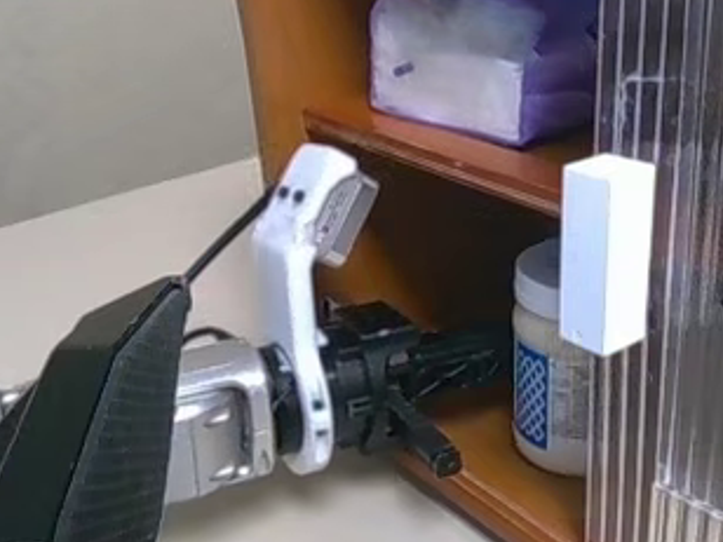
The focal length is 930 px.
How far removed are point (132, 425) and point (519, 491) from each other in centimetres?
33.0

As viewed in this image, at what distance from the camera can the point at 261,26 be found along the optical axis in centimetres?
41.1

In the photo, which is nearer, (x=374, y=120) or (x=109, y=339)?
(x=109, y=339)

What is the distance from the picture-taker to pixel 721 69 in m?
0.234

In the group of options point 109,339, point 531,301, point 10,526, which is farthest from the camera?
point 531,301

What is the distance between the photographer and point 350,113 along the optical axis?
0.422m

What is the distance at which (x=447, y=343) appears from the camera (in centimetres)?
40.4

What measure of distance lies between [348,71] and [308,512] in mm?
208

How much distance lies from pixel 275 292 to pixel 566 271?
0.420 feet

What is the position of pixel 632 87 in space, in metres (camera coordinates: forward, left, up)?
(0.258, -0.077, 0.052)

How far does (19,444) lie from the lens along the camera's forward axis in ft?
0.250

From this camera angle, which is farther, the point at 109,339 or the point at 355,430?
the point at 355,430

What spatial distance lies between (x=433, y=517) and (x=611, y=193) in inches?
8.46

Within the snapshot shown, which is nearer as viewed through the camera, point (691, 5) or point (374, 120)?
point (691, 5)

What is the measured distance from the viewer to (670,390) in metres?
0.285

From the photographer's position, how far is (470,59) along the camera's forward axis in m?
0.367

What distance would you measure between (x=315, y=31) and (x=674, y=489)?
253mm

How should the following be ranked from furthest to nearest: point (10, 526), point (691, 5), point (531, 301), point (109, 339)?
point (531, 301), point (691, 5), point (109, 339), point (10, 526)

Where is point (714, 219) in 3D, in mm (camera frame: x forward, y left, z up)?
(251, -97, 14)

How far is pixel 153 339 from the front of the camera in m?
0.098

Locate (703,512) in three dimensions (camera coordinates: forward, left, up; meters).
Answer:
(0.288, -0.107, -0.076)

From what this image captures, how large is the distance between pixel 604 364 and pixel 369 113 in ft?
0.559

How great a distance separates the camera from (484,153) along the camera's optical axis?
1.170 feet
